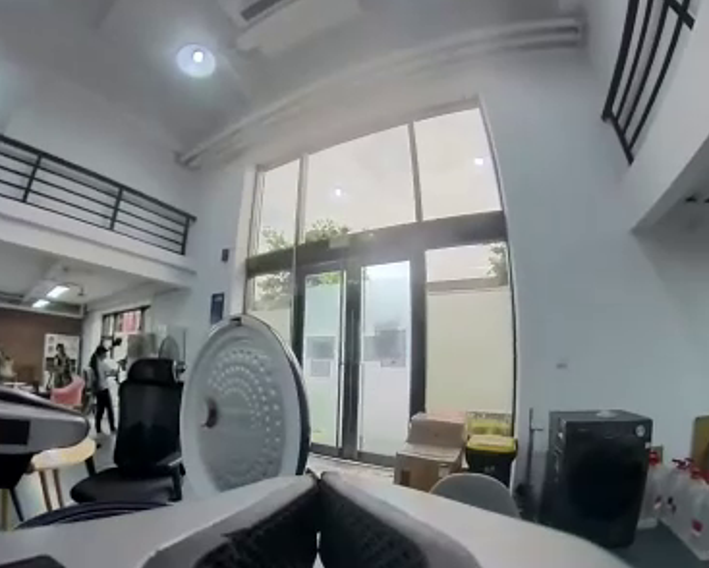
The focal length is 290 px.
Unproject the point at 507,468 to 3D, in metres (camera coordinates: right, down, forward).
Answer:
(1.422, 1.583, 2.190)

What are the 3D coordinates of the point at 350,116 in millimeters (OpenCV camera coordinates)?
(-16, -2812, 4747)

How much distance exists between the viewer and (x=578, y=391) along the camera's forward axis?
7.992 feet

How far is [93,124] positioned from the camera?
401.2 cm

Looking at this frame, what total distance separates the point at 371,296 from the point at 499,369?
1.839 meters

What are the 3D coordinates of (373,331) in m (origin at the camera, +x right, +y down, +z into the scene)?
(0.262, 0.621, 3.850)

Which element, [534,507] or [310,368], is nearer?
[534,507]

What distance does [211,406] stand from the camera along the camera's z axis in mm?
359

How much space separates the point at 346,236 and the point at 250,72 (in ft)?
11.579

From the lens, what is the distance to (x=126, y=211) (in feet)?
14.543

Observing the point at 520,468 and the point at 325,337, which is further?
the point at 325,337

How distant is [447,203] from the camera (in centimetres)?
389.0

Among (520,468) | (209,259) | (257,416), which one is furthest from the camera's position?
(209,259)

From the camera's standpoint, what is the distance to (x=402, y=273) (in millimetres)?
3901

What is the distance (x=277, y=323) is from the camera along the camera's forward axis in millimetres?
4551

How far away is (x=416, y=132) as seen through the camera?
4408 mm

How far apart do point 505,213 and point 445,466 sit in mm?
2848

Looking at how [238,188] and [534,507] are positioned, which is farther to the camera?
[238,188]

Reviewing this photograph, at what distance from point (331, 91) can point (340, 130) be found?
0.703m

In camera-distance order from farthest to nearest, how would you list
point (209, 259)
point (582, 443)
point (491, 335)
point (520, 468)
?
point (209, 259) → point (491, 335) → point (520, 468) → point (582, 443)

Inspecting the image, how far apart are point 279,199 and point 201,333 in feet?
9.315

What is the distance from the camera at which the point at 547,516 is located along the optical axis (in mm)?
1588

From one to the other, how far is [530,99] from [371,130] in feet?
7.933
